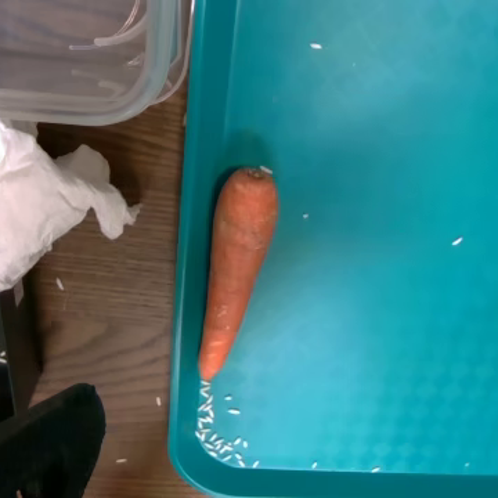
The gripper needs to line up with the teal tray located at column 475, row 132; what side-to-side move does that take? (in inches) 3.2 in right
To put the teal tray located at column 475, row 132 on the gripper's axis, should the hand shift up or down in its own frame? up
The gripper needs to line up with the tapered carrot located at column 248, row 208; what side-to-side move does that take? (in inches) 1.2 in left
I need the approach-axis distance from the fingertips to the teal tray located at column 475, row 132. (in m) 0.164 m
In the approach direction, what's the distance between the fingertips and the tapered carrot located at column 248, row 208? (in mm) 124 mm
